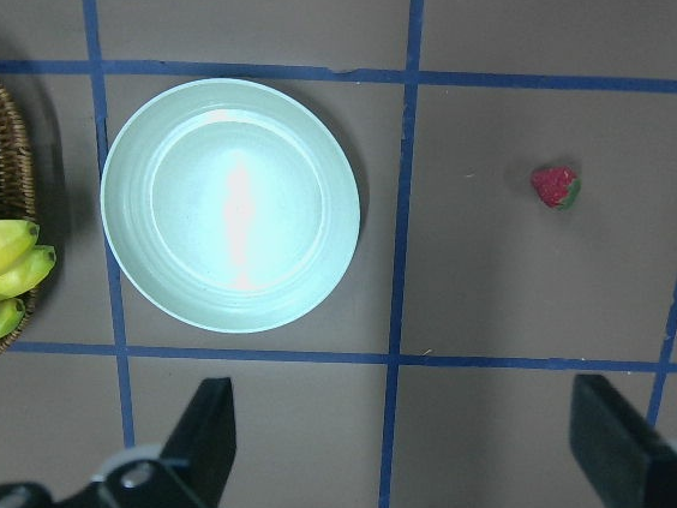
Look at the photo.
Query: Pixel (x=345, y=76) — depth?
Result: Seen from the camera, pixel (x=345, y=76) lies at a depth of 42.4 centimeters.
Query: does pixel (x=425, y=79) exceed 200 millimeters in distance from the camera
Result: Yes
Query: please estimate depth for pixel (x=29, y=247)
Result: The depth of pixel (x=29, y=247) is 39.0 centimeters.
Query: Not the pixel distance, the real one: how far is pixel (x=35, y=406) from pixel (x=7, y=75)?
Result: The straight-line distance between pixel (x=35, y=406) and pixel (x=7, y=75) is 28.7 centimeters.
